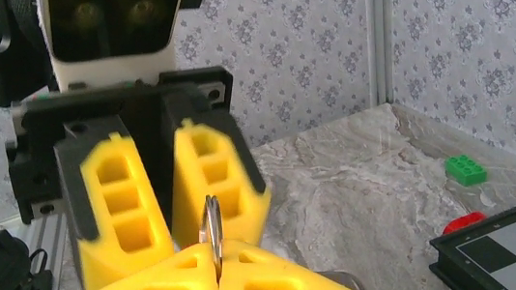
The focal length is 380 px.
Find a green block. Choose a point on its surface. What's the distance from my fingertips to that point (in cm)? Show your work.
Where the fingertips would meet: at (218, 261), depth: about 9.3 cm
Green block: at (469, 173), depth: about 54.5 cm
Forward = object depth - fingertip depth = 54.5 - 9.3 = 45.2 cm
Right of the fingertips: about 37.1 cm
Down from the fingertips: about 4.5 cm
Distance = sqrt(forward^2 + right^2 + down^2) = sqrt(45.2^2 + 37.1^2 + 4.5^2) = 58.6 cm
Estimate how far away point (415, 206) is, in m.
0.53
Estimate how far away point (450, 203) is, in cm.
52.5
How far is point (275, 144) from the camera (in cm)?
77.3
